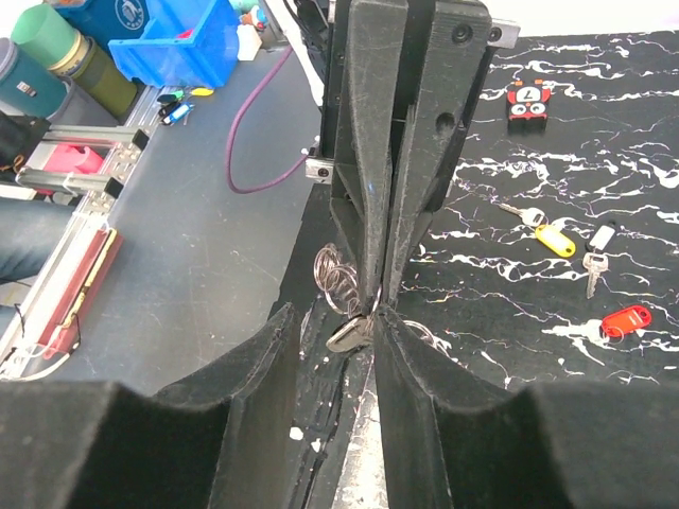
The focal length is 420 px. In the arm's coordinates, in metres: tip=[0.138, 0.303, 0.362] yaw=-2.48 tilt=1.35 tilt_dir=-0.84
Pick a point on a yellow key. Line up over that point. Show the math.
Yellow key: pixel (547, 233)
Where the gripper would land: (357, 339)
Error right in the image ≈ 0.161 m
Error up in the image ≈ 0.199 m
Image right, in the arm's axes = (cos(yaw), sin(yaw)) = (cos(-2.48), sin(-2.48)) = (-0.789, -0.614)
Image up, in the arm's axes = (-sin(yaw), cos(yaw)) = (0.614, -0.789)
Move = error right * image right + error up * image up = 0.161 * (-0.789, -0.614) + 0.199 * (0.614, -0.789) = (-0.005, -0.256) m
New position = tip + move = (0.138, 0.303) + (-0.005, -0.256) = (0.133, 0.047) m
Distance to move = sqrt((-0.005)^2 + (-0.256)^2) = 0.256 m
Lined up to begin with (within 0.02 m)? 0.256 >= 0.02, so no
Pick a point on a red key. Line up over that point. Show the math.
Red key: pixel (623, 322)
Where the gripper would land: (357, 339)
Error right in the image ≈ 0.211 m
Error up in the image ≈ 0.087 m
Image right, in the arm's axes = (cos(yaw), sin(yaw)) = (cos(-2.48), sin(-2.48)) = (-0.789, -0.614)
Image up, in the arm's axes = (-sin(yaw), cos(yaw)) = (0.614, -0.789)
Move = error right * image right + error up * image up = 0.211 * (-0.789, -0.614) + 0.087 * (0.614, -0.789) = (-0.113, -0.198) m
New position = tip + move = (0.138, 0.303) + (-0.113, -0.198) = (0.025, 0.105) m
Distance to move = sqrt((-0.113)^2 + (-0.198)^2) = 0.228 m
Lined up to begin with (within 0.02 m)? 0.228 >= 0.02, so no
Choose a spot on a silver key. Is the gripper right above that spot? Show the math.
Silver key: pixel (595, 264)
Where the gripper would land: (357, 339)
Error right in the image ≈ 0.202 m
Error up in the image ≈ 0.155 m
Image right, in the arm's axes = (cos(yaw), sin(yaw)) = (cos(-2.48), sin(-2.48)) = (-0.789, -0.614)
Image up, in the arm's axes = (-sin(yaw), cos(yaw)) = (0.614, -0.789)
Move = error right * image right + error up * image up = 0.202 * (-0.789, -0.614) + 0.155 * (0.614, -0.789) = (-0.064, -0.246) m
New position = tip + move = (0.138, 0.303) + (-0.064, -0.246) = (0.074, 0.057) m
Distance to move = sqrt((-0.064)^2 + (-0.246)^2) = 0.254 m
Lined up (within 0.02 m)? 0.254 >= 0.02, so no
